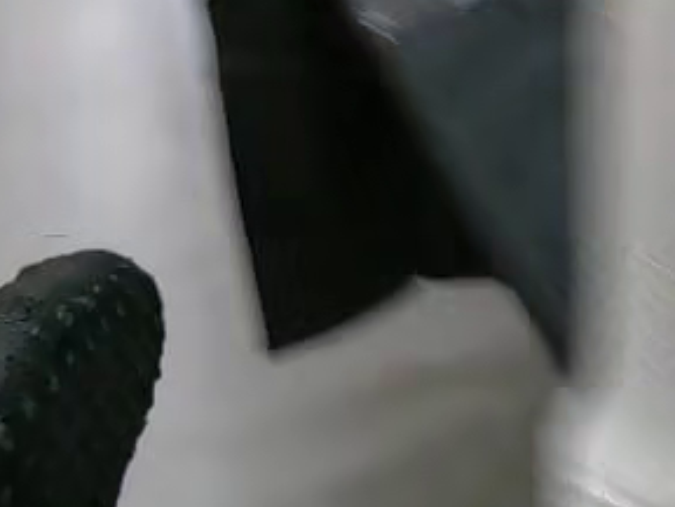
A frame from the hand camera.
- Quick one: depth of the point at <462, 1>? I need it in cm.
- 49.4 cm, roughly.
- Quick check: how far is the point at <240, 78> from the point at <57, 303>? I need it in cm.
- That's roughly 67.1 cm.
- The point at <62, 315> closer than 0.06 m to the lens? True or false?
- false
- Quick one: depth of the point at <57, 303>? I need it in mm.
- That's 85 mm.
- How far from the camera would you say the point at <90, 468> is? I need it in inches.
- Depth: 3.2 in.
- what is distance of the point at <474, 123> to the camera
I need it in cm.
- 41.5 cm, roughly.
